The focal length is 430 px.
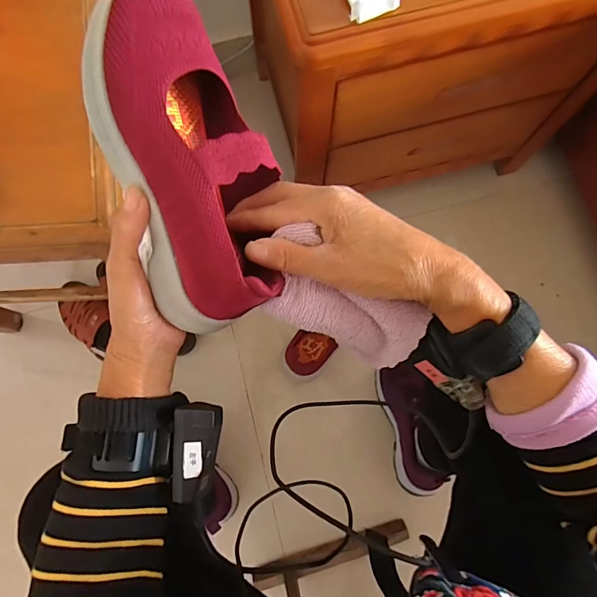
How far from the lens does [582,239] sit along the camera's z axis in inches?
31.44

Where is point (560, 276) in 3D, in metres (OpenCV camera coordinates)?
(0.489, -0.041, 0.821)

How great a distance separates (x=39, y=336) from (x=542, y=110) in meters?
0.97

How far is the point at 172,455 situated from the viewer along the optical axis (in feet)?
1.00

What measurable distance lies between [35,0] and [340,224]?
1.505 ft

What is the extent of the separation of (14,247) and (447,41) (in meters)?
0.48

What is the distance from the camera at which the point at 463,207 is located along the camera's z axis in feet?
3.04

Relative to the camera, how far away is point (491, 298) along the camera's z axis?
254mm

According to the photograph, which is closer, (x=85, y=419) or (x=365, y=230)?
(x=365, y=230)

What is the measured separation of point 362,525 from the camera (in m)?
0.77

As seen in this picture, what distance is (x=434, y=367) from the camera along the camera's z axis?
11.97 inches

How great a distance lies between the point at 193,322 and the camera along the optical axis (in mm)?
308

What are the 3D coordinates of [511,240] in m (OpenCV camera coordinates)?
(0.432, -0.116, 0.886)

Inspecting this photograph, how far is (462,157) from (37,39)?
64.1 cm

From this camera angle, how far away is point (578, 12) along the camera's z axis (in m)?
0.47

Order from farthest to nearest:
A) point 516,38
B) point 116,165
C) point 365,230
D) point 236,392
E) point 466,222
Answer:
point 466,222 > point 236,392 > point 516,38 > point 116,165 > point 365,230

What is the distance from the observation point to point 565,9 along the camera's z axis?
1.524 feet

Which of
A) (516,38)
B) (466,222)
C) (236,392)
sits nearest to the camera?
(516,38)

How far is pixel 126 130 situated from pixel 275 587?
70.3cm

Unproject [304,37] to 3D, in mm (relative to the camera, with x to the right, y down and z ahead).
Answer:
(5, -245, 407)

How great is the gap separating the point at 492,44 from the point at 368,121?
15.8 cm

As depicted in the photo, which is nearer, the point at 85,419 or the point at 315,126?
the point at 85,419
